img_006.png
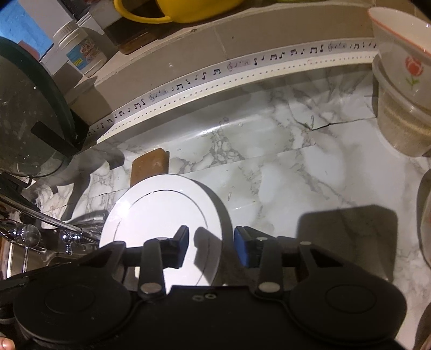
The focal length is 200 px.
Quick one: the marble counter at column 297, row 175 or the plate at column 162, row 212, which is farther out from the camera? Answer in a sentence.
The plate is deeper.
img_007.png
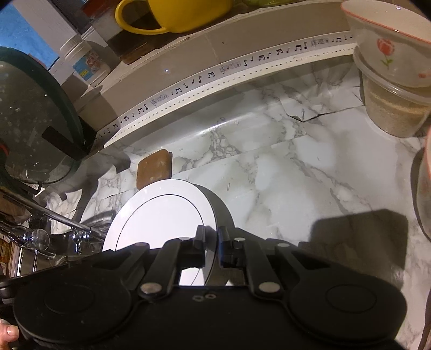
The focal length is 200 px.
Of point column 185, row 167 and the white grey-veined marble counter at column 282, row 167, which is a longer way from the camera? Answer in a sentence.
Point column 185, row 167, it's more distant.
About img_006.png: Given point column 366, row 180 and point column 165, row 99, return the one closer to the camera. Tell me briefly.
Closer: point column 366, row 180
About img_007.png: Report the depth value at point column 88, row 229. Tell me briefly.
Roughly 23 cm.
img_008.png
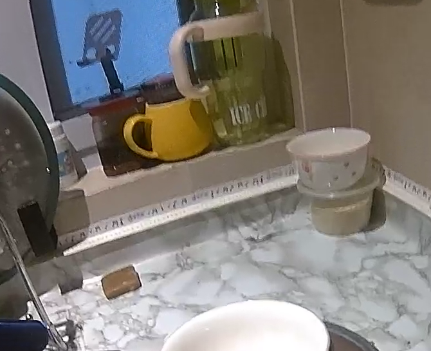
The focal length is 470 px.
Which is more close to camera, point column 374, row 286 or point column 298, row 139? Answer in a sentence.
Point column 374, row 286 is closest.
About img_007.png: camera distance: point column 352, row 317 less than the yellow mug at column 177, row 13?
yes
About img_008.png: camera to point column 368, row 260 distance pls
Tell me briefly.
55 cm.
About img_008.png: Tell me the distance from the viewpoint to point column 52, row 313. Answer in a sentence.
The camera is 59 cm from point column 52, row 313.
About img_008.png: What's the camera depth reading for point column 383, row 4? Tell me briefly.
Estimated at 53 cm.
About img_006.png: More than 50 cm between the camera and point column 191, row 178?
no
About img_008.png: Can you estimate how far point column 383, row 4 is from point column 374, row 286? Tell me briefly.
About 34 cm apart.
